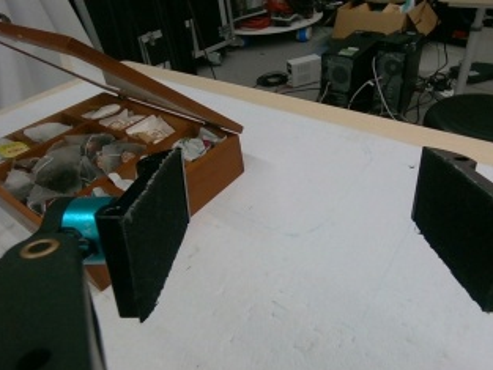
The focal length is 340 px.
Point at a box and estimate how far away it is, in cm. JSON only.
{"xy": [358, 18], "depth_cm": 240.8}
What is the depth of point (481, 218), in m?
0.081
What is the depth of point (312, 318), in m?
0.256
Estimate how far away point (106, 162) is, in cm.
35.6
